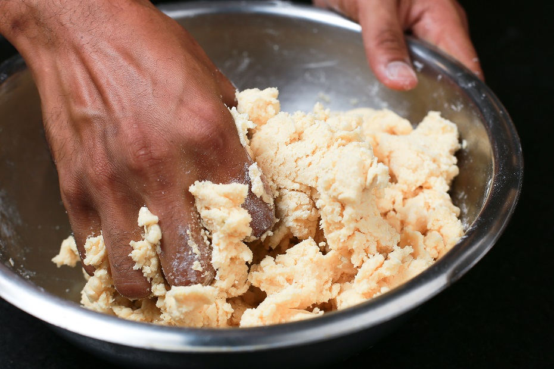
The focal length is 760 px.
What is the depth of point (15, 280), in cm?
34.4
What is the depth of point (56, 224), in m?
0.464
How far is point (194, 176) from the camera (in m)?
0.367
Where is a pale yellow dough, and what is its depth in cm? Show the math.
Location: (321, 222)
Edge pixels: (86, 305), (458, 147)
Apparent span = sqrt((458 - 86)^2 + (305 - 147)^2) = 404 px
Real span ≈ 20.5 cm
Depth = focal length * real span / apparent span = 760 * 20.5 / 404 = 38.6 cm
